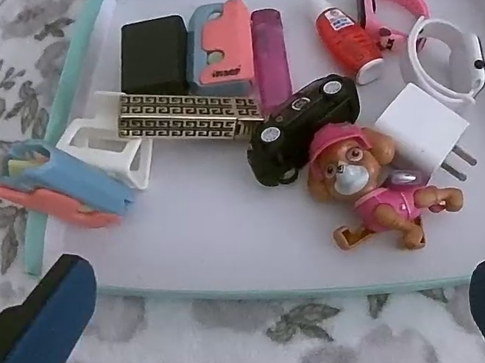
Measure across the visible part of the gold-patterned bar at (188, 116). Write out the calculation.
Physical span ~ 7.7 cm
Edge pixels: (118, 116), (262, 118)
Apparent span = sqrt((262 - 118)**2 + (118 - 116)**2) = 144 px
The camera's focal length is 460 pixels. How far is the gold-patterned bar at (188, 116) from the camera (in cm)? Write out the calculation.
Depth = focal length * physical span / apparent span = 460 * 7.7 / 144 = 24.6 cm
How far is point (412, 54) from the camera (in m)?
0.250
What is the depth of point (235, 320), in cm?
21.3
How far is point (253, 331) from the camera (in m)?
0.210
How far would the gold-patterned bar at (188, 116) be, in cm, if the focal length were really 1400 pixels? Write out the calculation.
Depth = focal length * physical span / apparent span = 1400 * 7.7 / 144 = 74.9 cm
